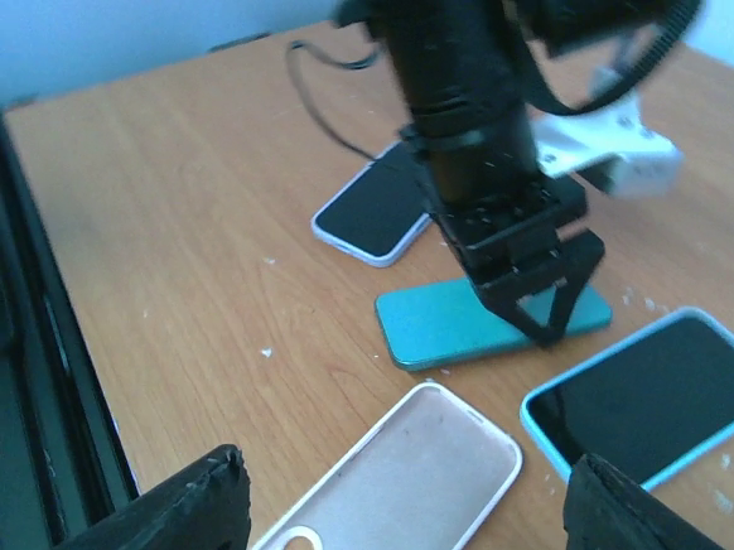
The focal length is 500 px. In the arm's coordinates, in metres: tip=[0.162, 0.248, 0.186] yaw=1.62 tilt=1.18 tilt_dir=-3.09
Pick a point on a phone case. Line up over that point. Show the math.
Phone case: pixel (391, 516)
Going straight down, the gripper lands: below the picture
Offset right in the picture ≈ -0.010 m
Offset up in the picture ≈ 0.042 m
Picture right, in the arm's axes = (cos(yaw), sin(yaw)) = (cos(1.62), sin(1.62)) = (-0.049, 0.999)
Picture up, in the arm's axes = (-sin(yaw), cos(yaw)) = (-0.999, -0.049)
Move = offset right * picture right + offset up * picture up = -0.010 * (-0.049, 0.999) + 0.042 * (-0.999, -0.049) = (-0.041, -0.012) m
New position = tip + move = (0.162, 0.248) + (-0.041, -0.012) = (0.121, 0.236) m
Length of the move = sqrt((-0.041)^2 + (-0.012)^2) = 0.043 m
Lined up before moving (within 0.02 m)? 0.043 >= 0.02, so no
